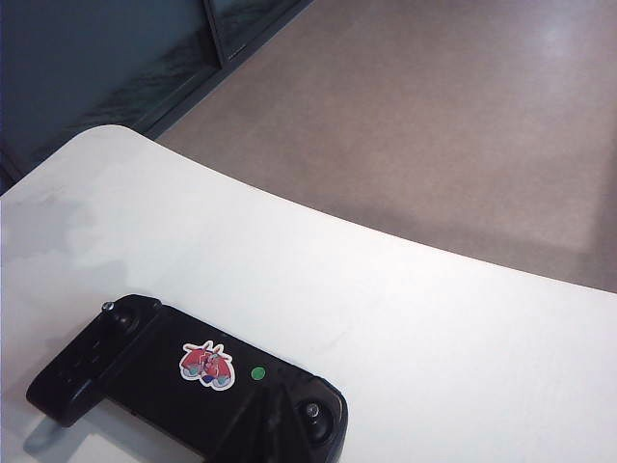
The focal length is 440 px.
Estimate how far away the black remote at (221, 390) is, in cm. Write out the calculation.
Real size ≈ 22.0 cm
Edges: (62, 350), (346, 422)
Size in pixels = √((346 − 62)² + (422 − 350)²) = 293 px
Distance = focal length × real size / size in pixels = 440 × 22.0 / 293 = 33.0 cm
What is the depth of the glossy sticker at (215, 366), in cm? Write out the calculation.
Real size ≈ 4.2 cm
Edges: (184, 354), (234, 373)
Size in pixels = √((234 − 184)² + (373 − 354)²) = 53 px
Distance = focal length × real size / size in pixels = 440 × 4.2 / 53 = 34.9 cm
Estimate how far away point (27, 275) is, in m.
0.431
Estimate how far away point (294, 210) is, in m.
0.459
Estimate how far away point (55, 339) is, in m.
0.384
